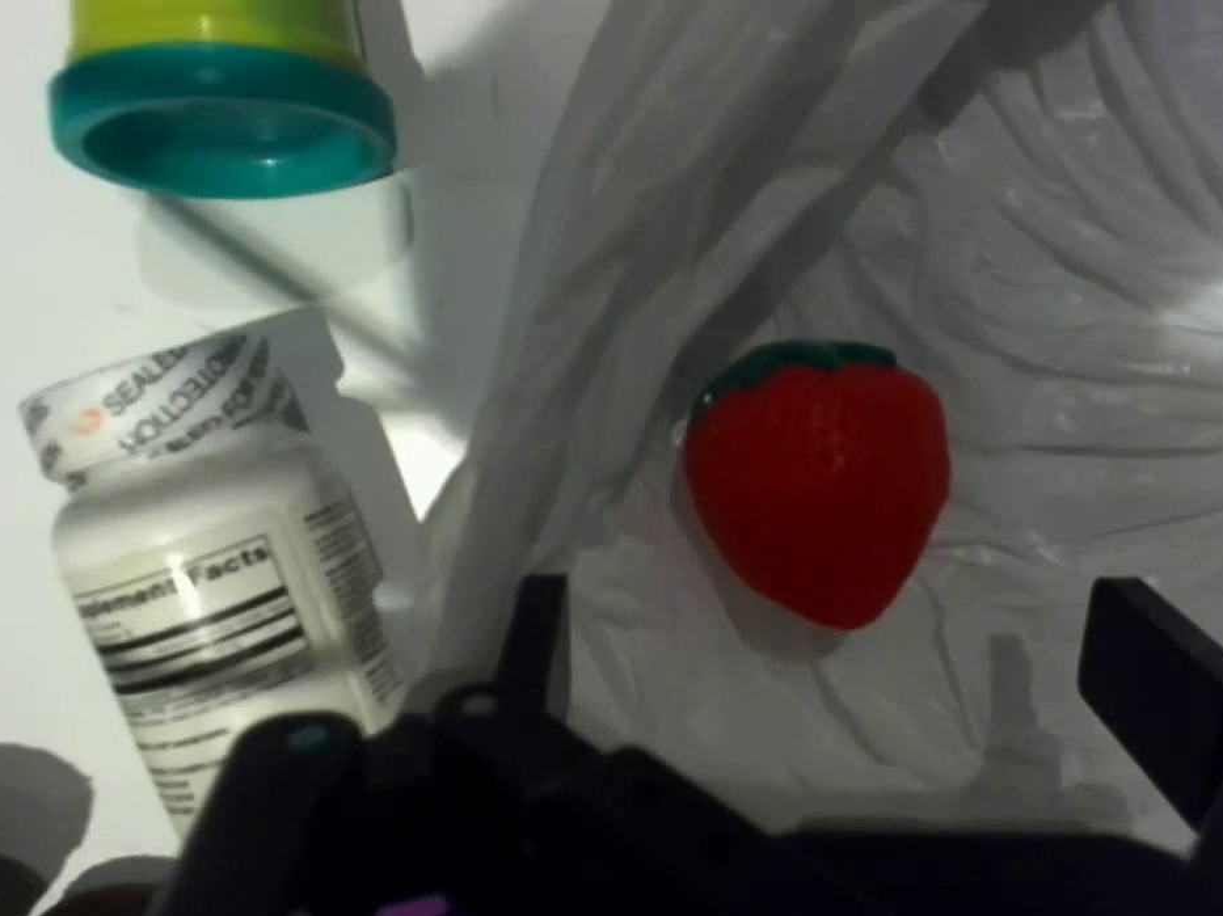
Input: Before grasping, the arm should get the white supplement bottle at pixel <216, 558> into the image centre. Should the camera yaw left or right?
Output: left
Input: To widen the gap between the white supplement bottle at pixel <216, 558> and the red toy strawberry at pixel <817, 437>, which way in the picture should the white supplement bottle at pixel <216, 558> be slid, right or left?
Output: left
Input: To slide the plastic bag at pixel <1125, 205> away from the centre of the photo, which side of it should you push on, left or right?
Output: left
